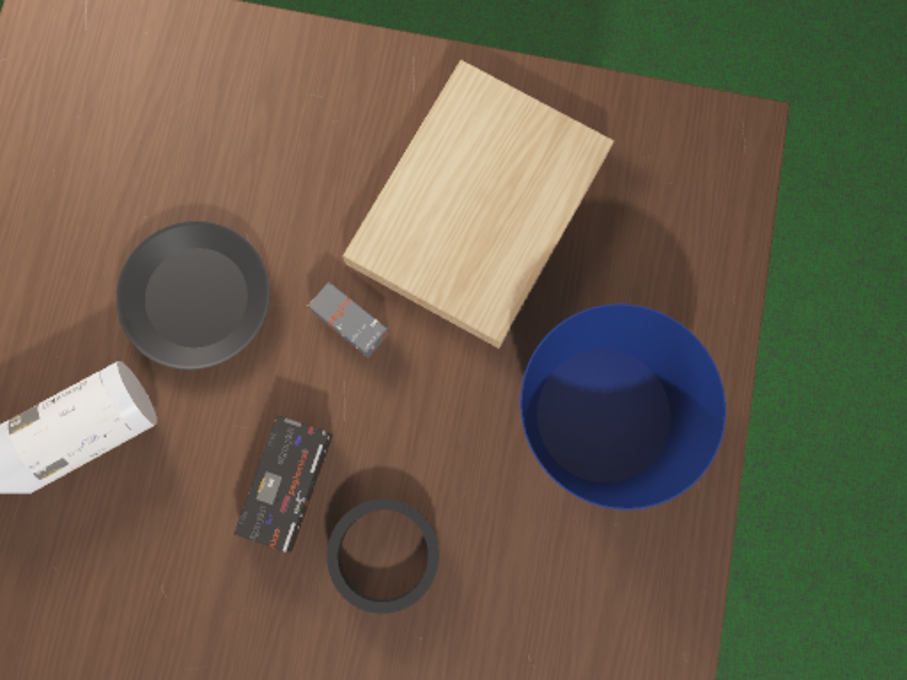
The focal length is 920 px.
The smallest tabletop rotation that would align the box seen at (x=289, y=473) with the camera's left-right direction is 72 degrees.
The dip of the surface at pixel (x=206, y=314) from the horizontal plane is 0 degrees.
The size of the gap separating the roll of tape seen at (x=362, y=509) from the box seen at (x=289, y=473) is 0.03 metres.
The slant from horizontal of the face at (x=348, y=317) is 0 degrees.
